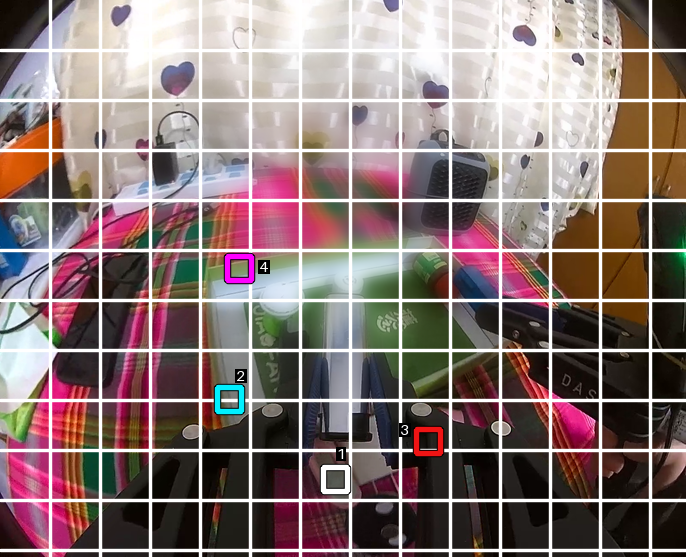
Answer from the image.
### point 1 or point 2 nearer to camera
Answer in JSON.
{"answer": "point 1"}

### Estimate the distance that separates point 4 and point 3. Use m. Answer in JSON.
{"answer_m": 0.199}

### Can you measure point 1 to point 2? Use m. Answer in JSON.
{"answer_m": 0.087}

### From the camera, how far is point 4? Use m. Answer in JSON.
{"answer_m": 0.214}

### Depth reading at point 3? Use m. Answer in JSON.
{"answer_m": 0.062}

